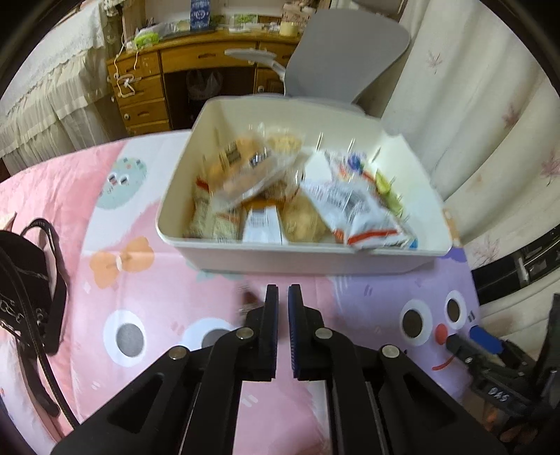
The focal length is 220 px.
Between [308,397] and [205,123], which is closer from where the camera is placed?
[308,397]

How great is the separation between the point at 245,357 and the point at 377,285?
0.756ft

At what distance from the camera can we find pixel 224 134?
0.322m

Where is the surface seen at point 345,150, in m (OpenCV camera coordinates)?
(0.121, -0.158, 0.357)

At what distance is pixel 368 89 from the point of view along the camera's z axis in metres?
0.494

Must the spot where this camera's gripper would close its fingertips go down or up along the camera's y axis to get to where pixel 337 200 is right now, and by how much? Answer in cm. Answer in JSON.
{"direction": "up", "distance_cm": 7.1}

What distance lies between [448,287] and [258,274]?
0.303 m

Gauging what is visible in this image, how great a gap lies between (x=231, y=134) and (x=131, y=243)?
232mm

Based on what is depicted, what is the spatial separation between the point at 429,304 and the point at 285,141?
331 mm

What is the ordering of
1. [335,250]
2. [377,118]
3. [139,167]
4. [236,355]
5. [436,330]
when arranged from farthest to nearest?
1. [377,118]
2. [139,167]
3. [436,330]
4. [335,250]
5. [236,355]

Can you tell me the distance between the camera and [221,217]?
243mm

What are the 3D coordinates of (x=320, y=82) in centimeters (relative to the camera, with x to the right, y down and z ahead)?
(14.8, -55.0, 61.4)

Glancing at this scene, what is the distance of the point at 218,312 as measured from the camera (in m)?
0.217

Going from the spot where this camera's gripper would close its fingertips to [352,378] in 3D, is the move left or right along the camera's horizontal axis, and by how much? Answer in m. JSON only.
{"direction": "right", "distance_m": 0.023}

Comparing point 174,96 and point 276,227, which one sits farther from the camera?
point 174,96

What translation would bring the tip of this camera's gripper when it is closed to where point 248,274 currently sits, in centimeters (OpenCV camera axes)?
(-3.5, 0.7, 11.1)

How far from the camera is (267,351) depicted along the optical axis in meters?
0.074

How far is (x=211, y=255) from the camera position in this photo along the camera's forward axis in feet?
0.593

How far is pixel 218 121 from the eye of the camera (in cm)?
29.7

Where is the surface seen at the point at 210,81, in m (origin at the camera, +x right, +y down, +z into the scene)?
(-0.447, -1.019, 1.088)

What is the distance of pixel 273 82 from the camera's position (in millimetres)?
902

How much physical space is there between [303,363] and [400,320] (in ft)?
0.762

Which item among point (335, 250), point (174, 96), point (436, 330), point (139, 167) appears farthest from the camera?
point (174, 96)

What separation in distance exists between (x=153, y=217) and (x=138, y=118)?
1176mm

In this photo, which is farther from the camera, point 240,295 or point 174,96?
point 174,96

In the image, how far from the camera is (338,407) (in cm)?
4.4

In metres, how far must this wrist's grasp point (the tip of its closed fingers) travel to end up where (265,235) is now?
0.070
